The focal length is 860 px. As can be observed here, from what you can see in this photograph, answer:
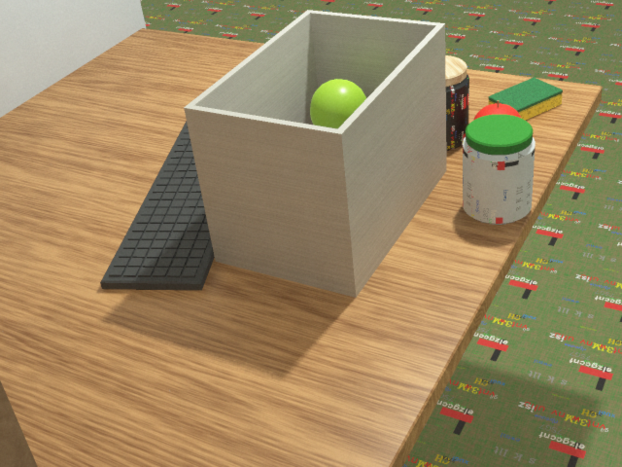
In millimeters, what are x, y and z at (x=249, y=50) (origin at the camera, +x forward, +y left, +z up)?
(1644, 118, 351)

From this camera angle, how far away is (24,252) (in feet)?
3.806

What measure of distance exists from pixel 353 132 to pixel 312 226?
0.421ft

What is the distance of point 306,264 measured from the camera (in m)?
1.022

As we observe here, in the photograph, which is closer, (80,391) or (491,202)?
(80,391)

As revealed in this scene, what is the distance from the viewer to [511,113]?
47.74 inches

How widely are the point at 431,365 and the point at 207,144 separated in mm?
355

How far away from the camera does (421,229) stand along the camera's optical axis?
1.113m

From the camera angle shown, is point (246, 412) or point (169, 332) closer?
point (246, 412)

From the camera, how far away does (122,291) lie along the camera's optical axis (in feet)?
3.505

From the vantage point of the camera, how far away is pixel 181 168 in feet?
4.158

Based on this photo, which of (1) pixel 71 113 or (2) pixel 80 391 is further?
(1) pixel 71 113

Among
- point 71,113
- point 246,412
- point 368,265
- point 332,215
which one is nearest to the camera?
point 246,412

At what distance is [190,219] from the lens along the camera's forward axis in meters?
1.160

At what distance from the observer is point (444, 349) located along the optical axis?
0.928 metres

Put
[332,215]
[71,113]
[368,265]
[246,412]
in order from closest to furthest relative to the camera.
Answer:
[246,412]
[332,215]
[368,265]
[71,113]

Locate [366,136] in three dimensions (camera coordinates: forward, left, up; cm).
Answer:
(94.6, -6.2, 10.7)

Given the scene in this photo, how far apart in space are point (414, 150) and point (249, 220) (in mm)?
232

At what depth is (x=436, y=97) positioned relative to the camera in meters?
1.123

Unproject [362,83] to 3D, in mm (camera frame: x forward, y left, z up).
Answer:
(1196, -71, 209)

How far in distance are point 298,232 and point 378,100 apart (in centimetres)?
17.6

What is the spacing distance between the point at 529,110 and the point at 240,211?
1.735 feet

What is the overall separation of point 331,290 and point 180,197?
29.8 centimetres
